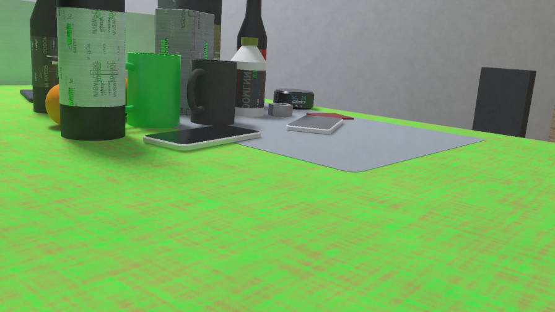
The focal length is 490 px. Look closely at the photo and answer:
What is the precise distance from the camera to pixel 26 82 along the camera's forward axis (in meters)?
1.154

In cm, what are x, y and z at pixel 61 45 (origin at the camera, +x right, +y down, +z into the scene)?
(-24.7, -12.7, 56.6)

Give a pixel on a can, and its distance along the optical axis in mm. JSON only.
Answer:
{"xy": [295, 98], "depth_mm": 996}

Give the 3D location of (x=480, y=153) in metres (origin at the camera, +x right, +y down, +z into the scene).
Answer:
(0.273, -0.004, 0.662)

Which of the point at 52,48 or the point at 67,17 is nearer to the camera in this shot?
the point at 67,17

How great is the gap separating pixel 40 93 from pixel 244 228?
556mm

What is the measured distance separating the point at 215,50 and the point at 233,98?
8.56 inches

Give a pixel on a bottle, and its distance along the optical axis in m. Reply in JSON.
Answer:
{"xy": [249, 79], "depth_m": 0.844}

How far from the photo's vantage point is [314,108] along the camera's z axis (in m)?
1.046

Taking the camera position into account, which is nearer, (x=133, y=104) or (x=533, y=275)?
(x=533, y=275)

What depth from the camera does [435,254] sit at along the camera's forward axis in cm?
31.1

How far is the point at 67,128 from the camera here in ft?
1.913

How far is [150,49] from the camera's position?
1395 millimetres

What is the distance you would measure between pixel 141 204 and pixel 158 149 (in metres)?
0.198

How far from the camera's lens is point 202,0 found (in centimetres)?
89.7

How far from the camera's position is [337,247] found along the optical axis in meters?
0.313

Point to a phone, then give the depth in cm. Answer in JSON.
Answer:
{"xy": [314, 124], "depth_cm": 76.0}

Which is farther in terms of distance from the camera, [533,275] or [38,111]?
[38,111]

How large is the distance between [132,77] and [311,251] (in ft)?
1.532

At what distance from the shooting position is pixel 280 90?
1.010 m
